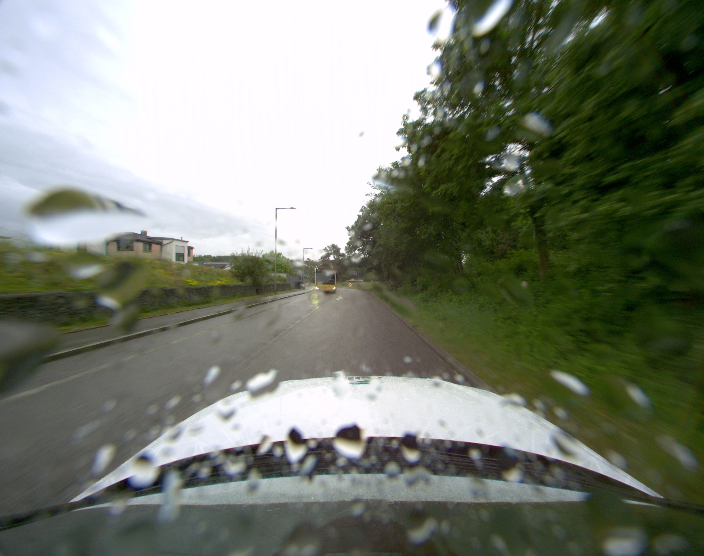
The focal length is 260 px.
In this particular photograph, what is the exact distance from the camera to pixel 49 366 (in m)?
4.81

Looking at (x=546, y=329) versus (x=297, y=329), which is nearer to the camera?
(x=546, y=329)

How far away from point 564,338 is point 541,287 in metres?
4.60

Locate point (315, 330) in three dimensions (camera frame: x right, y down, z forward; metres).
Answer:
(-1.23, 1.57, 7.80)

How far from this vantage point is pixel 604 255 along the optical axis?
3.66 m

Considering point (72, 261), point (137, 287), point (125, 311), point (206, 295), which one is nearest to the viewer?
point (72, 261)

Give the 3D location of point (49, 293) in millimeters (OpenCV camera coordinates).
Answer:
(-8224, 446, 7056)

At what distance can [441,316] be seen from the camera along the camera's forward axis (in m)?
8.80

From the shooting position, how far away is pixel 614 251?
3.41 m

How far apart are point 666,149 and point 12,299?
11396mm

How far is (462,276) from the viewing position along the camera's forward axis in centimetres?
1410

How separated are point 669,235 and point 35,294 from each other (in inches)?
487

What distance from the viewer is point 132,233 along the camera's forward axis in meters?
34.1

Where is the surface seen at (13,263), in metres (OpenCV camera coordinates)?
(-9.87, -0.36, 7.57)

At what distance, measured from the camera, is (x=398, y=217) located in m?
17.4

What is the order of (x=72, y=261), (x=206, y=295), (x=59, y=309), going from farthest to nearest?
(x=206, y=295) → (x=72, y=261) → (x=59, y=309)

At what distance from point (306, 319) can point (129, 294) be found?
6.44m

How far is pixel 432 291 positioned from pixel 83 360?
12.4 metres

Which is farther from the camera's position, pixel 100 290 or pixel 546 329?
pixel 100 290

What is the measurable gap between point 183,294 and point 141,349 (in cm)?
780

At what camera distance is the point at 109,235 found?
30.3 metres

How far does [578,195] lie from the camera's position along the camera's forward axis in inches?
181

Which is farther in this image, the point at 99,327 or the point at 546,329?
the point at 99,327
